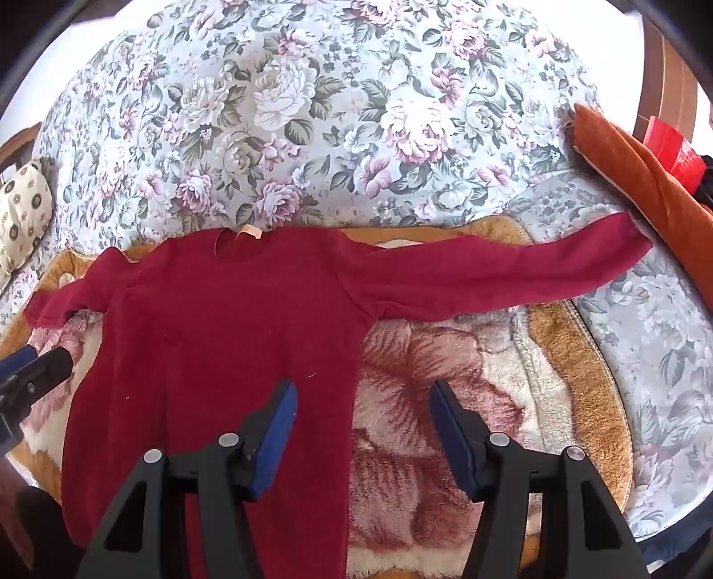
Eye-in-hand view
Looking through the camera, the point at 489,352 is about 10 in away.
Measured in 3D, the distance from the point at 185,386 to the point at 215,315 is 3 in.
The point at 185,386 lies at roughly 8 in from the camera.
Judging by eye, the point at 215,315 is 10 in from the camera.
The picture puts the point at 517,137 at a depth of 13 in.
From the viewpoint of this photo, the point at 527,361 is 10 in away.
